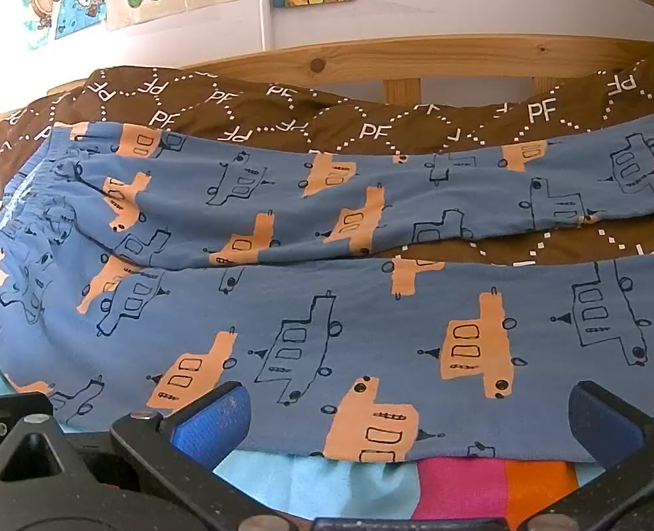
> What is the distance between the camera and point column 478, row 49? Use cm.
53.8 cm
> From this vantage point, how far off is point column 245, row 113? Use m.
0.548 m
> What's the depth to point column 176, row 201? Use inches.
16.7 in
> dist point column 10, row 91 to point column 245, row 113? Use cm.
69.6 cm
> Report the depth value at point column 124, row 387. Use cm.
29.5 cm
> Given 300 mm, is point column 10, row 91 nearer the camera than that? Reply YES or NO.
NO
